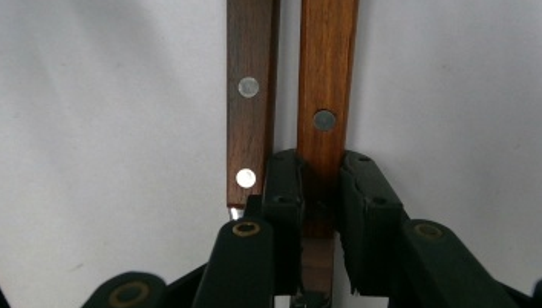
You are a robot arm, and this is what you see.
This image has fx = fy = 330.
is pixel (398, 45) further away than 0.058 meters from cam
Write 1 for yes and 0 for no.
1
Of the two, pixel (284, 235) and pixel (65, 78), which one is farther back?
pixel (65, 78)
What distance is pixel (401, 92) from the camera at?
0.100 meters
